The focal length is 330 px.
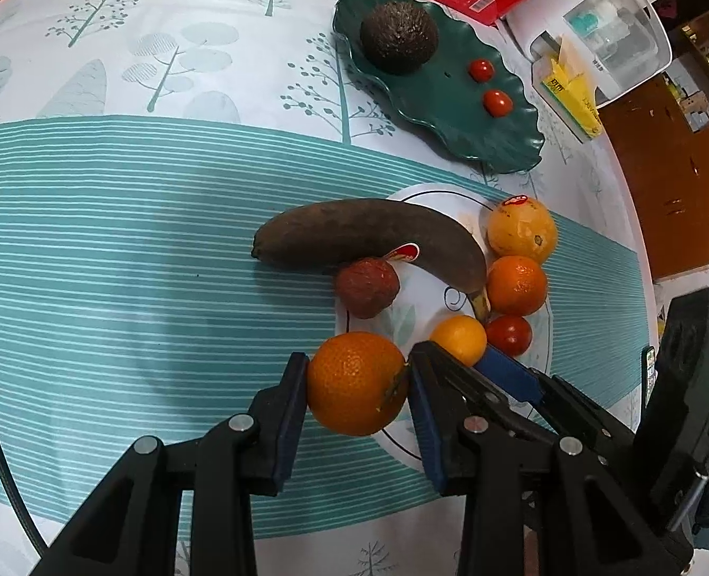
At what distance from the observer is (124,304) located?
0.123m

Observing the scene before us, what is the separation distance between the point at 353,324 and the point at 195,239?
0.092m

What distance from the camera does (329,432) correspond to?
0.154 meters

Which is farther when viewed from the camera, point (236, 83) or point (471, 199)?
point (471, 199)

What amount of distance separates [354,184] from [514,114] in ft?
0.761

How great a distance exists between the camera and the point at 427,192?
0.703 feet

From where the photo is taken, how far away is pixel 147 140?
0.459 ft

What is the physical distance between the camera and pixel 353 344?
11.1cm

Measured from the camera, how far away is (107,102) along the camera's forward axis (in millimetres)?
130

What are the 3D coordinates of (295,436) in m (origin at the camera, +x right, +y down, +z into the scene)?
(-0.017, 0.043, 0.086)

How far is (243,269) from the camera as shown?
15.3cm

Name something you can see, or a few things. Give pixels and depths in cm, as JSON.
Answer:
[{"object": "red tomato", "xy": [509, 337], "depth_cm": 18.6}, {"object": "pale yellow-orange fruit", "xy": [521, 230], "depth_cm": 19.2}, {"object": "avocado", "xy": [398, 37], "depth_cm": 18.0}, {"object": "yellow tissue pack", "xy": [572, 98], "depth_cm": 34.6}, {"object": "white plate", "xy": [429, 197], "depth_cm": 21.4}, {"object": "worktop", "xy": [91, 240], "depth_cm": 12.0}]

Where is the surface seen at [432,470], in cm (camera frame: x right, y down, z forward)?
(2.0, 4.6, 7.1)

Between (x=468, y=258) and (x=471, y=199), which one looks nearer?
(x=468, y=258)

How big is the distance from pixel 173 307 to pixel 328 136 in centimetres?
13.6

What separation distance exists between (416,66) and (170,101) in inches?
7.23

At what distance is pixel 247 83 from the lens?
172 millimetres

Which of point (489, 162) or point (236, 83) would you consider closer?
point (236, 83)
